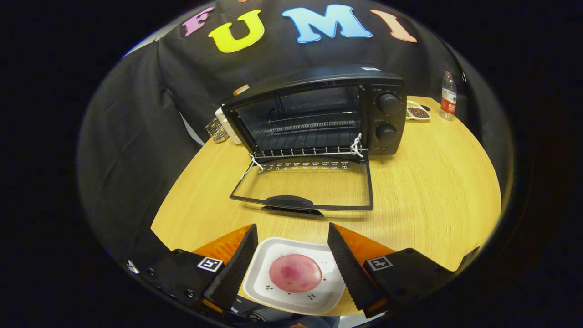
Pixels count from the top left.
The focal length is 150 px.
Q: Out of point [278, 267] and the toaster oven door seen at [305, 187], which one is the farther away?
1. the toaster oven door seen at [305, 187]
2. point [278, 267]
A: 1.
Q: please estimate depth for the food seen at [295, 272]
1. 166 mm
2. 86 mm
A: 1.
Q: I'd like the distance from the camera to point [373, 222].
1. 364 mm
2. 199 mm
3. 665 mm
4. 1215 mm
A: 2.
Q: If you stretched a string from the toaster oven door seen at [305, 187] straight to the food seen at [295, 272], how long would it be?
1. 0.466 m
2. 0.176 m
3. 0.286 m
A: 2.
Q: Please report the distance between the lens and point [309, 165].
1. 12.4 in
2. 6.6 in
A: 1.
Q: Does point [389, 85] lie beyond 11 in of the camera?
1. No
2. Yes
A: 1.
